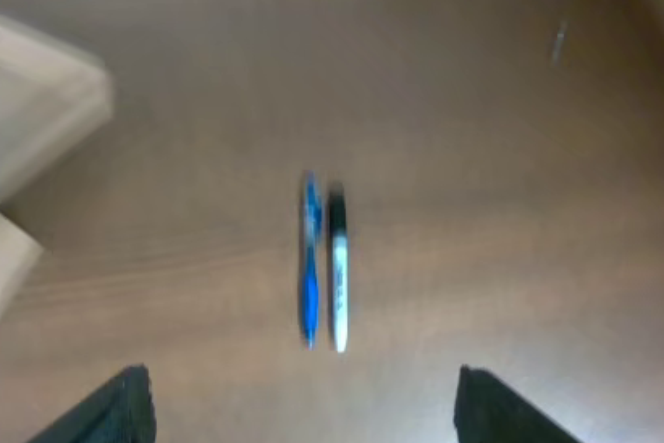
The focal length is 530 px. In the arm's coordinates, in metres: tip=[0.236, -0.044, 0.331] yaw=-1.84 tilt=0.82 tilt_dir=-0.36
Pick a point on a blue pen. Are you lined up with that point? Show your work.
Blue pen: pixel (314, 207)
Spot straight below the gripper: (265, 406)
Offset right in the image ~ 0.038 m
Offset up in the image ~ 0.170 m
Image right, in the arm's axes = (cos(yaw), sin(yaw)) = (cos(-1.84), sin(-1.84)) = (-0.266, -0.964)
Image up, in the arm's axes = (-sin(yaw), cos(yaw)) = (0.964, -0.266)
Move = offset right * image right + offset up * image up = 0.038 * (-0.266, -0.964) + 0.170 * (0.964, -0.266) = (0.154, -0.082) m
Goal = tip + move = (0.236, -0.044) + (0.154, -0.082) = (0.390, -0.126) m
Length of the move = sqrt(0.154**2 + (-0.082)**2) = 0.174 m
Lined up (within 0.02 m)? 0.174 >= 0.02, so no
